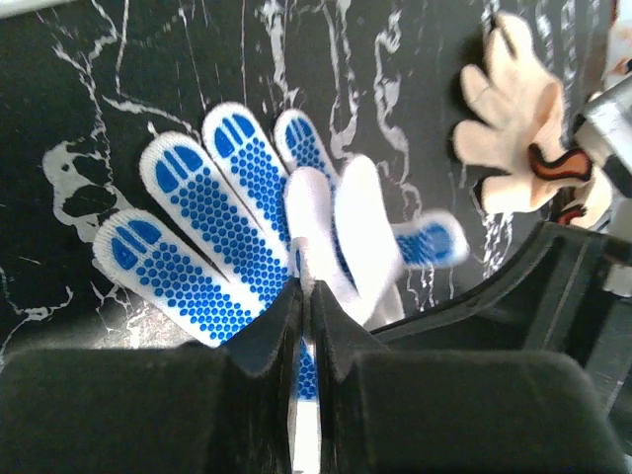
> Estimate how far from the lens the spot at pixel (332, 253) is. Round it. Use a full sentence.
The image puts the spot at pixel (332, 253) at a depth of 0.19 metres.
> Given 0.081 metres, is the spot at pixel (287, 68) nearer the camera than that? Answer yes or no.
No
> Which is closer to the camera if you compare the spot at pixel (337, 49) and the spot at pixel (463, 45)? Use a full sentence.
Out of the spot at pixel (337, 49) and the spot at pixel (463, 45), closest to the camera is the spot at pixel (337, 49).
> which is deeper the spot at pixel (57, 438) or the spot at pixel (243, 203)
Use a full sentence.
Depth comparison of the spot at pixel (57, 438) and the spot at pixel (243, 203): the farther is the spot at pixel (243, 203).
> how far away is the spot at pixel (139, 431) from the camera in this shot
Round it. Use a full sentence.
The spot at pixel (139, 431) sits 0.03 metres from the camera.
